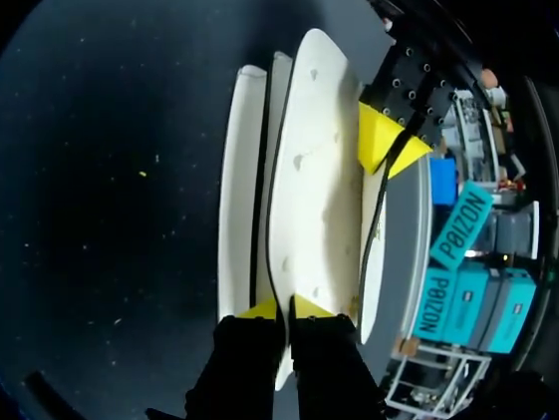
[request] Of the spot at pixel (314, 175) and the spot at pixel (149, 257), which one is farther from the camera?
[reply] the spot at pixel (314, 175)
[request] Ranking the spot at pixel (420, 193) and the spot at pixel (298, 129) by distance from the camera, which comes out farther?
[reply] the spot at pixel (420, 193)
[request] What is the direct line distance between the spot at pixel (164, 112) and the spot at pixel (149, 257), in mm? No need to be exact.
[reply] 75 mm
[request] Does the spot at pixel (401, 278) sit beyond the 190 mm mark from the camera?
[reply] yes
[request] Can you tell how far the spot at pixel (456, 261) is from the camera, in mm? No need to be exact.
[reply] 600 mm
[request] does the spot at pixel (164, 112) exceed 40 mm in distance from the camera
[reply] yes
